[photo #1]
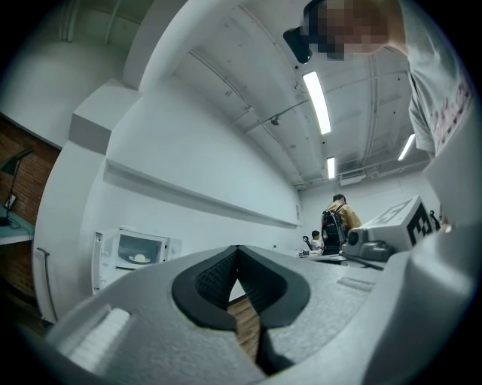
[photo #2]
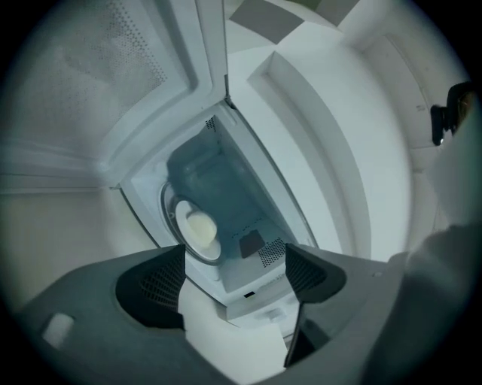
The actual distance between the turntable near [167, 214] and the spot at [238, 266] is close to 0.19 m.
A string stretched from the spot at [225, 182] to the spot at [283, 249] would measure 0.30 m.
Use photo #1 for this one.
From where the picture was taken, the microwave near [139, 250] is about 0.56 m away.
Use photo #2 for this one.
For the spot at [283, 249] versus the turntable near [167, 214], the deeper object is the spot at [283, 249].
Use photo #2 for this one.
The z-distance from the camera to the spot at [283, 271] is 0.19 m.
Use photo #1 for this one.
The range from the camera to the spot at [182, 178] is 1.07 m.
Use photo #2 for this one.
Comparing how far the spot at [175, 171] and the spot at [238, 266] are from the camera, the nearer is the spot at [238, 266].
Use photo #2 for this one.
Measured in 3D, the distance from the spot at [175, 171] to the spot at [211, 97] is 0.24 m.
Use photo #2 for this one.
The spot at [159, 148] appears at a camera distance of 0.14 m.
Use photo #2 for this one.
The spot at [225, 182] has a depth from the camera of 0.42 m.
